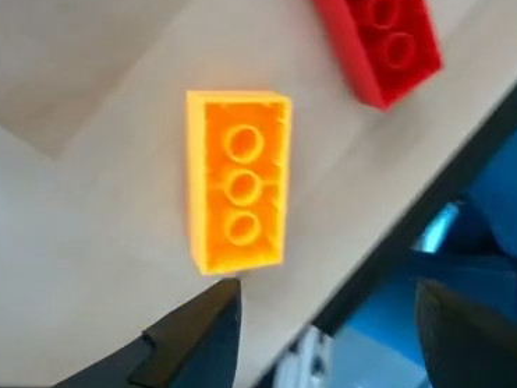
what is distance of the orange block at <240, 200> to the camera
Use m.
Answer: 0.166 meters
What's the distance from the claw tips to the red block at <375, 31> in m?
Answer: 0.109 meters
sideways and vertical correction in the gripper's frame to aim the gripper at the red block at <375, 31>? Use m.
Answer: right by 0.020 meters, then up by 0.065 meters
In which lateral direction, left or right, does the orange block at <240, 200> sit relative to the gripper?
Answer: left
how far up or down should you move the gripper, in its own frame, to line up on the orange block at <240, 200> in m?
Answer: up by 0.007 meters
